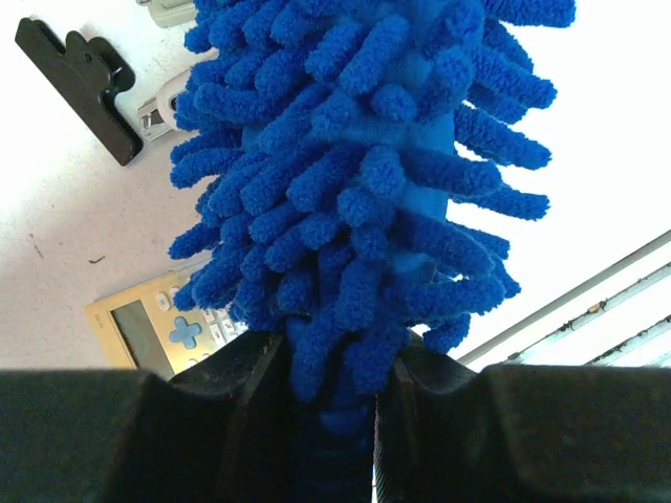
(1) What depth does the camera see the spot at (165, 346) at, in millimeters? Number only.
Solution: 260
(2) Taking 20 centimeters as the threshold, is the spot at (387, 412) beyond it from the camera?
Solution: No
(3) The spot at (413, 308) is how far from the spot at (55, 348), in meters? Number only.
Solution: 0.291
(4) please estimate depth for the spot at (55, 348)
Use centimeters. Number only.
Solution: 28.2
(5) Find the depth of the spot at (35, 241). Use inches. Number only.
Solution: 10.7
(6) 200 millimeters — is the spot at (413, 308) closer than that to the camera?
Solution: Yes
